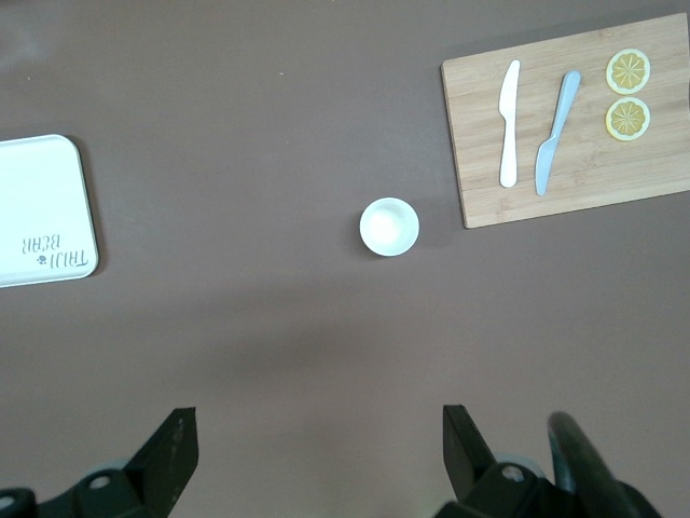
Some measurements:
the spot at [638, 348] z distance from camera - 63 centimeters
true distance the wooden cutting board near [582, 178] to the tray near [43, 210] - 81 centimeters
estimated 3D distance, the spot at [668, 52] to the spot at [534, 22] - 19 centimeters
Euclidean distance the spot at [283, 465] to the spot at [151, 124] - 57 centimeters
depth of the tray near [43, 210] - 64 centimeters
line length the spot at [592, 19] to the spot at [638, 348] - 48 centimeters
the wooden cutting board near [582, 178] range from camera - 59 centimeters
